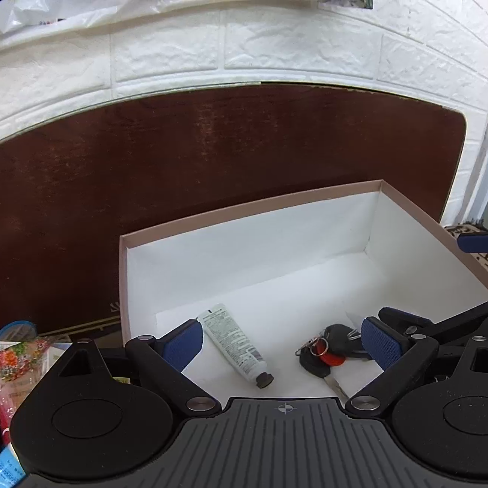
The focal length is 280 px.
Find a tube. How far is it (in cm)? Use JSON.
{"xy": [234, 344], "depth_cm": 27.2}
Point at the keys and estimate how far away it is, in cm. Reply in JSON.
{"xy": [324, 353], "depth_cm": 26.8}
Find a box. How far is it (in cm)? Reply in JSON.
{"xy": [432, 225], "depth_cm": 27.1}
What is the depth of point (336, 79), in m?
0.272
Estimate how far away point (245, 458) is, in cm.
4.3
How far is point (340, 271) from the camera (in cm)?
37.0
